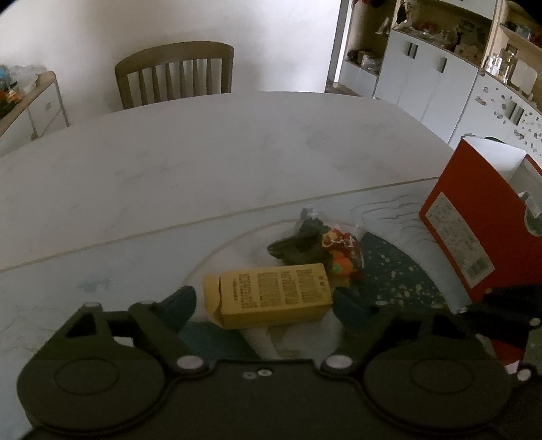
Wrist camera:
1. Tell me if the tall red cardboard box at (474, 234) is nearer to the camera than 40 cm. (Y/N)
Y
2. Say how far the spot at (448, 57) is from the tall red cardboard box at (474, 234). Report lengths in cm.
Approximately 208.1 cm
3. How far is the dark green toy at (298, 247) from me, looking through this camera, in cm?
Approximately 18.1 cm
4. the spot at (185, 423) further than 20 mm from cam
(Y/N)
Y
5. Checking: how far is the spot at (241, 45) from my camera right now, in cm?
Approximately 86.3 cm
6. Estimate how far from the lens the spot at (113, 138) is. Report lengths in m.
Approximately 0.302 m
